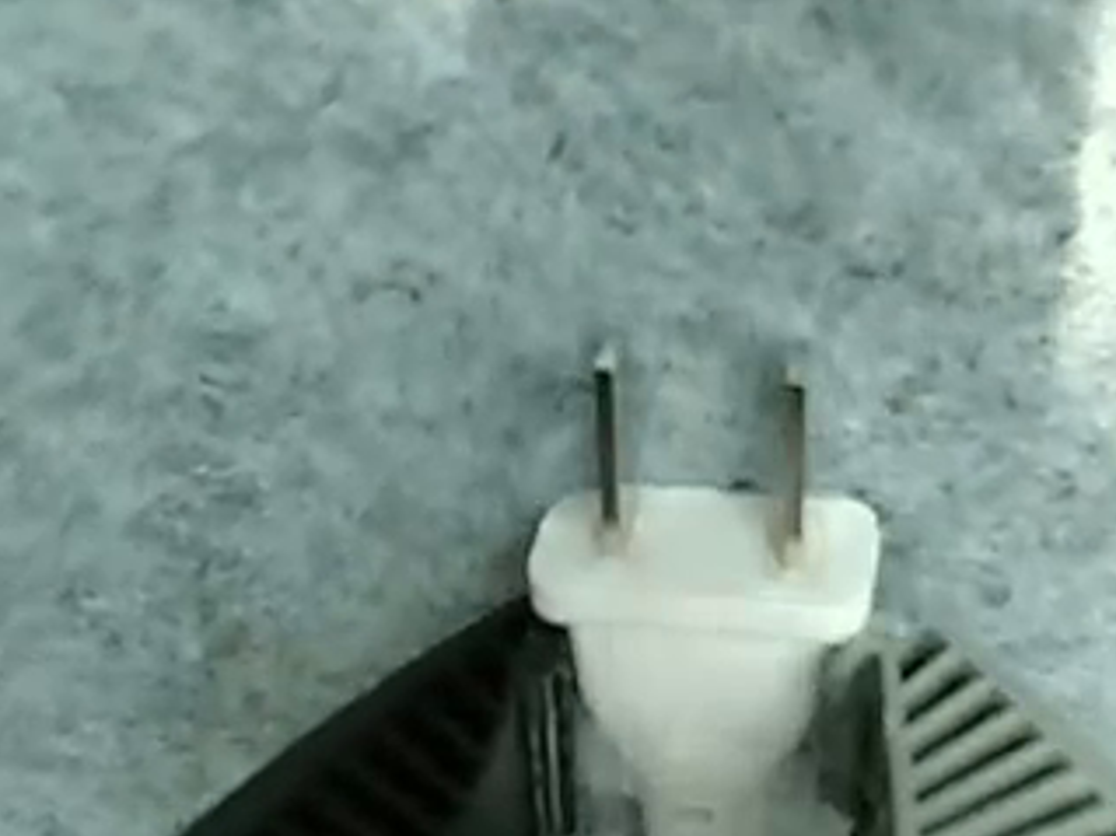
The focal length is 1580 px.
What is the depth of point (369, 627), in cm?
12.8
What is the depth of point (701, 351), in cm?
11.0
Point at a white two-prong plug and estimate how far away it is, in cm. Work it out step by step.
Position in the image: (704, 592)
Edge pixels: (528, 577), (818, 681)
Span in pixels = sqrt((818 - 528)**2 + (681 - 577)**2) = 308 px
Physical span ~ 2.3 cm
Depth = focal length * physical span / span in pixels = 1580 * 2.3 / 308 = 11.8 cm
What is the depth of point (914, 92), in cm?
9.8
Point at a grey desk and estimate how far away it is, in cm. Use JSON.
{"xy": [71, 106], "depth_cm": 10.4}
